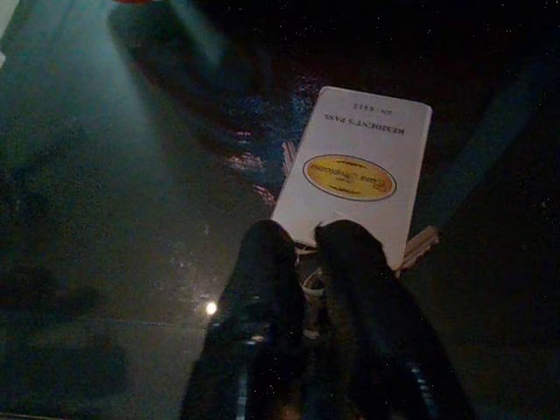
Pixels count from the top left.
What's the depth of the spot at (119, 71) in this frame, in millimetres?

approx. 189 millimetres

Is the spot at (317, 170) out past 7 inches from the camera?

no

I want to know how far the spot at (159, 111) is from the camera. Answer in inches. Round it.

approx. 7 inches

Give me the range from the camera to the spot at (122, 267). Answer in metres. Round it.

approx. 0.14 metres

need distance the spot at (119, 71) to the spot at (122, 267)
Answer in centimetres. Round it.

approx. 11 centimetres

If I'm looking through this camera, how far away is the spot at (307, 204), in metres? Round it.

approx. 0.13 metres

